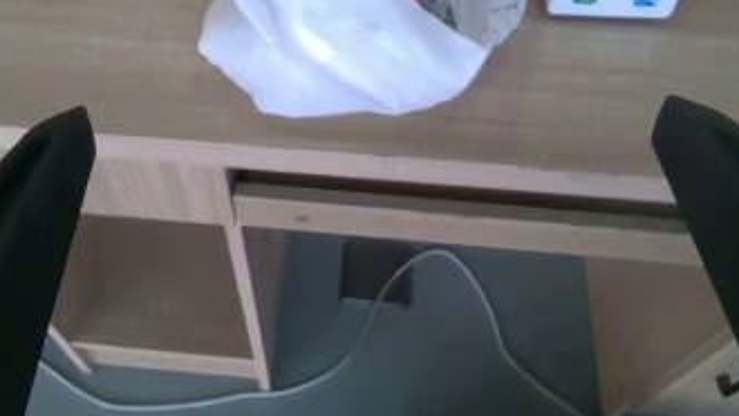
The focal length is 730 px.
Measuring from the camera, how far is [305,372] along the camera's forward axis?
3.659 ft

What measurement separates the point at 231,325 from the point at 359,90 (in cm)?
62.8

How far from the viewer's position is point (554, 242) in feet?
1.987

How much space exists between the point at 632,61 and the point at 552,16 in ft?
0.215

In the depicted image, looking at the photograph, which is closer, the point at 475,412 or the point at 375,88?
the point at 375,88

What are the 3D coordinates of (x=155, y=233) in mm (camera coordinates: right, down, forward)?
(-314, 39, 1075)

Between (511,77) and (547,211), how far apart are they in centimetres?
11.0

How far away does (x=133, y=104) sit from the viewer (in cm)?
48.6

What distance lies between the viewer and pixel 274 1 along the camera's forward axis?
454 millimetres

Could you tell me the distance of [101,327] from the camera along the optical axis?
995 mm

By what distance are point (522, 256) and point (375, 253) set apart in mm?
237

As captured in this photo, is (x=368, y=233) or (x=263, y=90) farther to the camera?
(x=368, y=233)

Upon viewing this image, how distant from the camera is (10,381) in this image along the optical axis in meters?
0.095

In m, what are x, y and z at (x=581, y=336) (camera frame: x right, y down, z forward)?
(0.314, 0.193, 1.177)

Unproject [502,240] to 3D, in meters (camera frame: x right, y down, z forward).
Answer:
(0.103, 0.025, 0.606)

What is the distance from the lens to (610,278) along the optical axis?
1114 mm

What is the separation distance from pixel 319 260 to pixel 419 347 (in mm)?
208

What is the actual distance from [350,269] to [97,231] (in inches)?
15.52

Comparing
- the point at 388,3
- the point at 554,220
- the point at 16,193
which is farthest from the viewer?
the point at 554,220

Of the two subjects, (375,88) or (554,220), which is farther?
(554,220)

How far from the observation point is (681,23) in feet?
1.851

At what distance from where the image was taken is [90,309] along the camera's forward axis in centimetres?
100.5

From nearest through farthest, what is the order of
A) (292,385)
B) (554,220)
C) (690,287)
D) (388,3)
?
(388,3) < (554,220) < (690,287) < (292,385)
